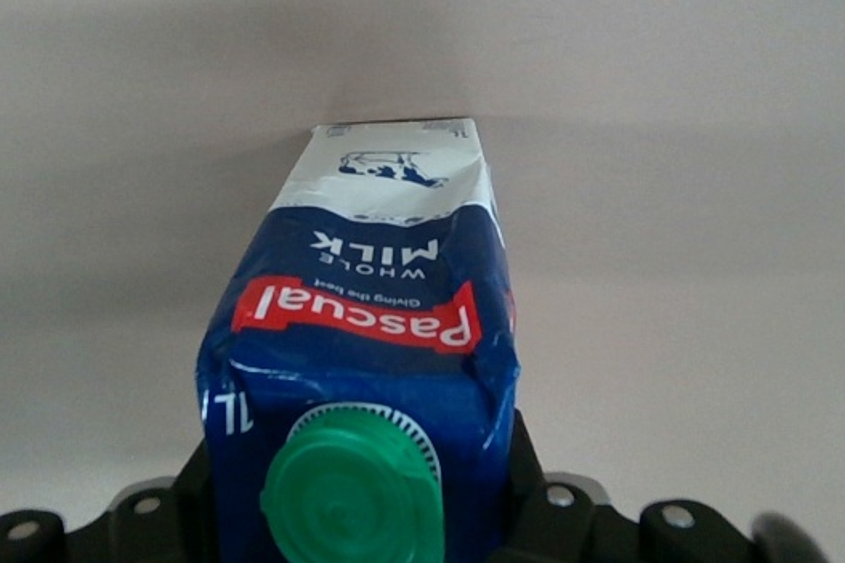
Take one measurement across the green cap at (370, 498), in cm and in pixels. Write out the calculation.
Real size: about 3.3 cm
Opposite edges: (260, 498), (441, 498)
Size in pixels = 441 - 260 = 181 px
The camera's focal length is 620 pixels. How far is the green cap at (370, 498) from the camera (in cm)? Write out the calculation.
Depth = focal length * real size / size in pixels = 620 * 3.3 / 181 = 11.3 cm
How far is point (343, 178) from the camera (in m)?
0.21
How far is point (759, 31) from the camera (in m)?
0.27
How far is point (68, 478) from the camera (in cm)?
36.5
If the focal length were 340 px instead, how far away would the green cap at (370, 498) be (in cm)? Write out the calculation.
Depth = focal length * real size / size in pixels = 340 * 3.3 / 181 = 6.2 cm
